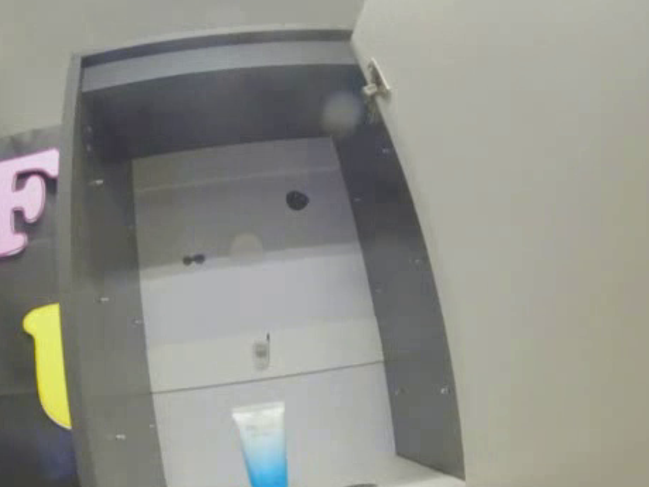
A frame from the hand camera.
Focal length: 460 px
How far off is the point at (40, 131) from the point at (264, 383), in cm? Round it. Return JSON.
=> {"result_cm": 119}
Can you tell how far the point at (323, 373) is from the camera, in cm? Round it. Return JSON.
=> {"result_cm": 72}
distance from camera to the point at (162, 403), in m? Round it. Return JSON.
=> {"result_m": 0.65}
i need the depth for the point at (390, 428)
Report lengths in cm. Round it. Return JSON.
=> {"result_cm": 69}
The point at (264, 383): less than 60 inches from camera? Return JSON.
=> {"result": true}
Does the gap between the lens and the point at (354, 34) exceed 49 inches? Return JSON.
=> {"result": false}
